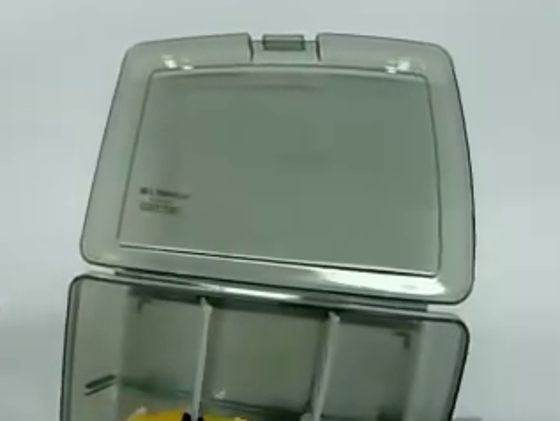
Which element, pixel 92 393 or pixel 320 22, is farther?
pixel 320 22

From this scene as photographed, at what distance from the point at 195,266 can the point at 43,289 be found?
113 mm

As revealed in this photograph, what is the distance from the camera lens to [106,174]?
0.516 ft

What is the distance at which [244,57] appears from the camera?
17.1cm

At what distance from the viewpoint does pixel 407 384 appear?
0.518 feet

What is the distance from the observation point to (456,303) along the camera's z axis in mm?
127

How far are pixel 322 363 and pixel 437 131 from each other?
117 mm

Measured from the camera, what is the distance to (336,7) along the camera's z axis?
7.94 inches

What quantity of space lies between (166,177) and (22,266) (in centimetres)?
12.1

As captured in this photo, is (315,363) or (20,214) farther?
(20,214)

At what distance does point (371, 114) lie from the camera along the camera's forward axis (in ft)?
0.53

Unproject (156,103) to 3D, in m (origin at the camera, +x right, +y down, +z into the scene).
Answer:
(-0.058, -0.054, 0.171)

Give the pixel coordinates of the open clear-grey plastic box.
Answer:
(87, 347)

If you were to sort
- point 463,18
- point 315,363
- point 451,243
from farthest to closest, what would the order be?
point 463,18 > point 315,363 > point 451,243

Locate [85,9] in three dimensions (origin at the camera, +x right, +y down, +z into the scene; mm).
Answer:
(-134, -156, 224)

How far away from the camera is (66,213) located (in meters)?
0.19

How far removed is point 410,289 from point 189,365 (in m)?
0.11

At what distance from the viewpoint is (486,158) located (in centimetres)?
17.8
